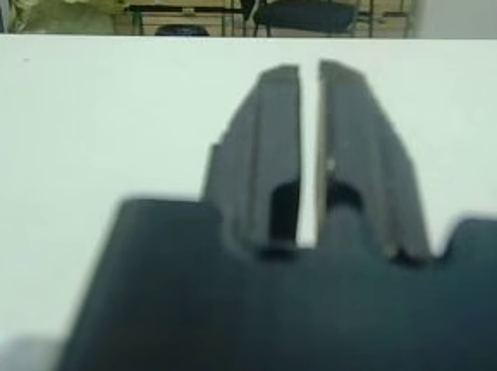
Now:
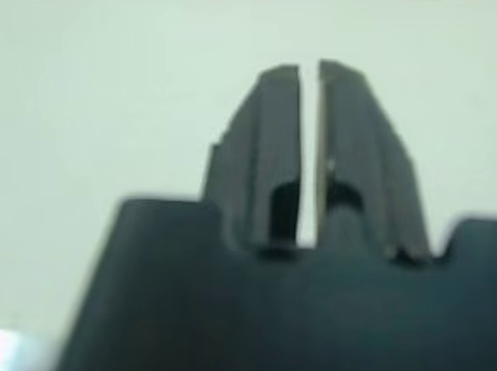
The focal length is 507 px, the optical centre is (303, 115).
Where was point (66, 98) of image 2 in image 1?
[53, 163]
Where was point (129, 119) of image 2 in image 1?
[116, 182]
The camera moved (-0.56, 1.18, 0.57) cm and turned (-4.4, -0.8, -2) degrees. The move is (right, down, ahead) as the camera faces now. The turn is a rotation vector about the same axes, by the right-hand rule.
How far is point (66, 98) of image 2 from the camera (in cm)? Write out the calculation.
In image 1: (53, 163)
Lens distortion: small
Corrected for the turn = (53, 163) rotated by (4.4, 0.8, 2) degrees = (62, 115)
Disparity in y = 115 - 98 = 17 px
Pixels from centre = 115 - 115 = 0 px
Depth = (focal length × move down - pixels from centre × move ahead) / disparity = (507 × 1.18 - 0 × 0.57) / 17 = (598.26 - 0) / 17 = 598.26 / 17 = 35.2 cm
